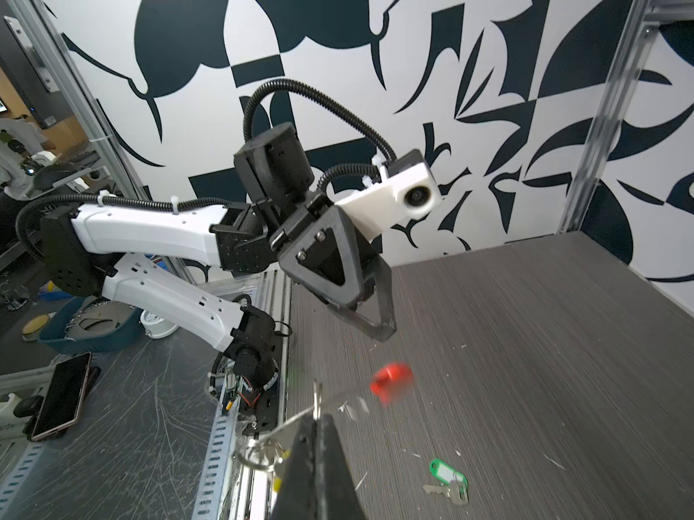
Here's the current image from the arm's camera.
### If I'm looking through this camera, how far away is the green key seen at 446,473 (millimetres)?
415

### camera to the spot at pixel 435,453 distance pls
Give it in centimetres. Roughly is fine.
44

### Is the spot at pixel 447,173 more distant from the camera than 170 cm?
Nope

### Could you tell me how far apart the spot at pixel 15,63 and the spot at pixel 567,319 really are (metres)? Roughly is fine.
1.06

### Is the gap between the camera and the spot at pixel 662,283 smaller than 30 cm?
Nope

